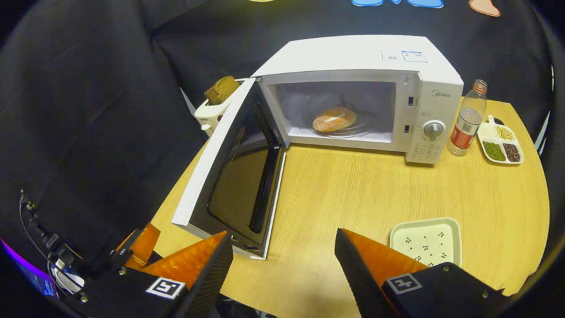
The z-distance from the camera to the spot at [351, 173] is 0.461 metres.
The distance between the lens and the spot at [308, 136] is 0.523 metres.
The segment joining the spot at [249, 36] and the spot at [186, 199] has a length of 0.701 metres.
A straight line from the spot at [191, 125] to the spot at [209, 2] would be 0.704 metres long.
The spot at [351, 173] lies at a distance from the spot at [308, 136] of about 0.154 metres.
